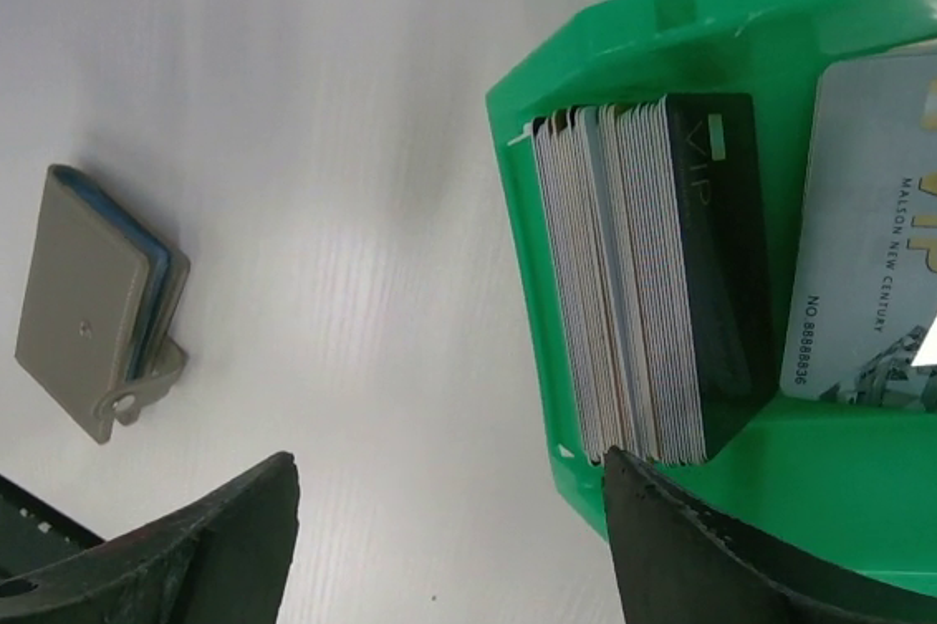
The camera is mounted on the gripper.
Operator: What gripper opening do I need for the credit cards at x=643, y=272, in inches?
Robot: Maybe 2.2 inches.
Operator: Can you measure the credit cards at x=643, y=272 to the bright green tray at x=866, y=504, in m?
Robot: 0.074 meters or so.
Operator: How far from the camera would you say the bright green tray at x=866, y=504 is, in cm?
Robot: Depth: 14.7 centimeters.
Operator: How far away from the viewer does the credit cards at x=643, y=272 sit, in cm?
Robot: It's 15.1 centimeters away.
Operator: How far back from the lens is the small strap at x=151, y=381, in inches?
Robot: It's 11.3 inches away.
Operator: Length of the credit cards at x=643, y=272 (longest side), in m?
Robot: It's about 0.085 meters long.
